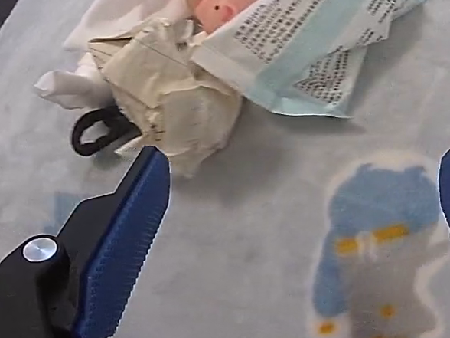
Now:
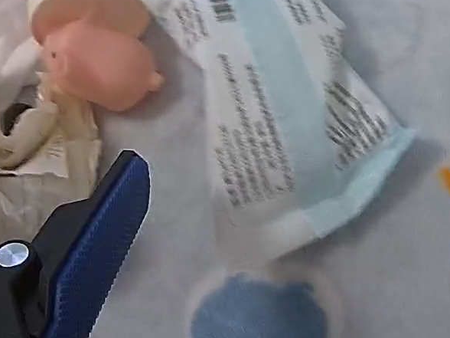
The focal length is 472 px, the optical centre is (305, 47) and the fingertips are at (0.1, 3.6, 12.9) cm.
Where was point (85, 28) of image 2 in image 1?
out of view
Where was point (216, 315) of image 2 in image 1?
[349, 197]
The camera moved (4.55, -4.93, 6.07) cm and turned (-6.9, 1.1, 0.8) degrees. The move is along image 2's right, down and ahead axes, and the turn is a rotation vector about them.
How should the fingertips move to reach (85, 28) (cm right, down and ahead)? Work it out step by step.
Same point in image 1: out of view, so can't triangulate
Depth by eye: about 16.6 cm
Right of the camera: about -8.4 cm
Down from the camera: about -0.7 cm
From the fingertips = (right, down, depth) - fingertips = (-8.4, -0.7, 16.6) - (0.1, 3.6, 12.9) = (-8.5, -4.3, 3.7) cm
Between the fingers? no
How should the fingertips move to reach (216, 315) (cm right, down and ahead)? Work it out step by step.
Same point in image 1: (349, 197)
Lens distortion: too large to triangulate
Depth by eye: about 13.6 cm
Right of the camera: about -2.9 cm
Down from the camera: about 8.9 cm
From the fingertips = (right, down, depth) - fingertips = (-2.9, 8.9, 13.6) - (0.1, 3.6, 12.9) = (-3.0, 5.3, 0.7) cm
Between the fingers? no
